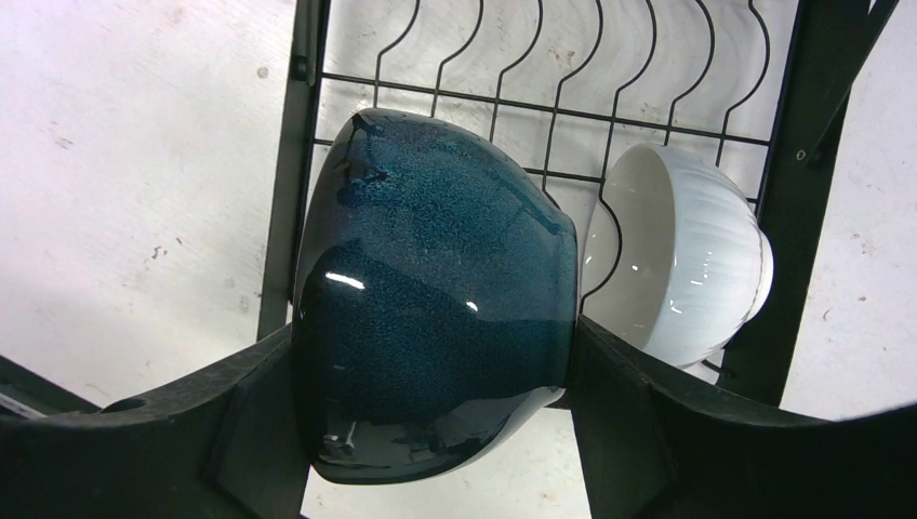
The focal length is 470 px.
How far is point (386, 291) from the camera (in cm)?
10.5
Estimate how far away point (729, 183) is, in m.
0.21
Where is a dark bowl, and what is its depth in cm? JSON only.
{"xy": [434, 316], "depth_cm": 10.7}
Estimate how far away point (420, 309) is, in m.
0.11
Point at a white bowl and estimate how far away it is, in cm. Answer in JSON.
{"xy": [686, 289], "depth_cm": 19.0}
